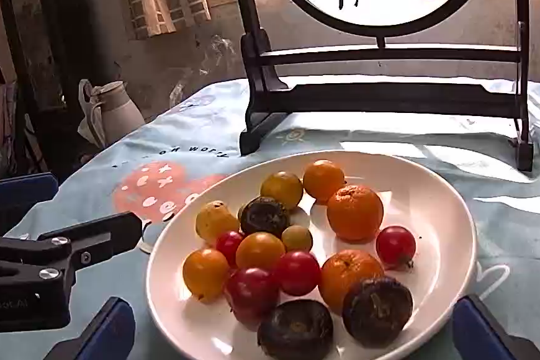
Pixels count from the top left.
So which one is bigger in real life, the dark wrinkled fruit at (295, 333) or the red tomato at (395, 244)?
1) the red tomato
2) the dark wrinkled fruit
2
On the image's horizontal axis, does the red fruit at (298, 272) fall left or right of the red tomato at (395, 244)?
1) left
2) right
1
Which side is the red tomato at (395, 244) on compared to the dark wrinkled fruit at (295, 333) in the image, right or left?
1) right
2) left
1
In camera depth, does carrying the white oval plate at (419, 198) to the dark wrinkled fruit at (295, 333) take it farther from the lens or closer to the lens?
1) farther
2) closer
2
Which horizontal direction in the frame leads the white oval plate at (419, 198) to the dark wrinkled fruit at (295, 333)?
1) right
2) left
2
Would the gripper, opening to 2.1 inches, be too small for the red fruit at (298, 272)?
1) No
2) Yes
1
